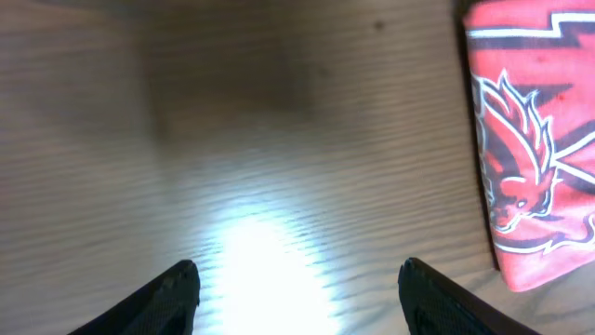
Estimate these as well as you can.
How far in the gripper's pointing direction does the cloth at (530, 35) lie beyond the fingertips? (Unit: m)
0.100 m

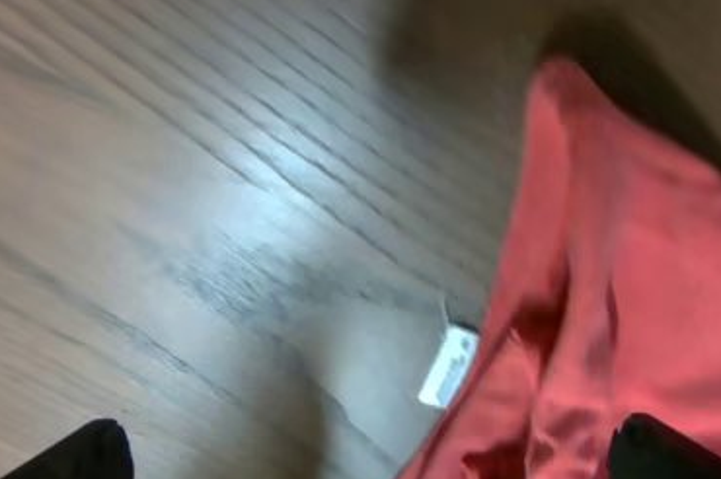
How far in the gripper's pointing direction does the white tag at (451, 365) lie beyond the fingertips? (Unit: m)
0.098 m

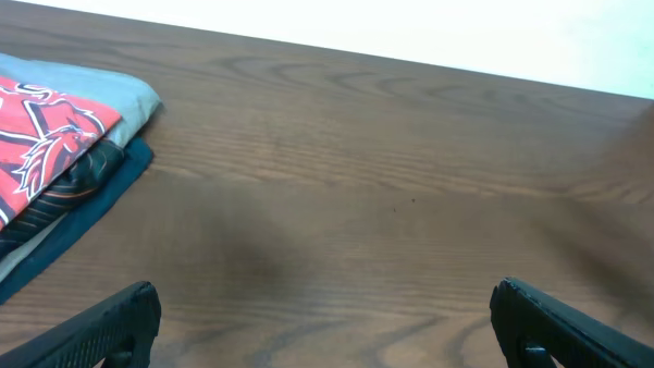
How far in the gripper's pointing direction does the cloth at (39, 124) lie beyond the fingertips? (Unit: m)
0.235 m

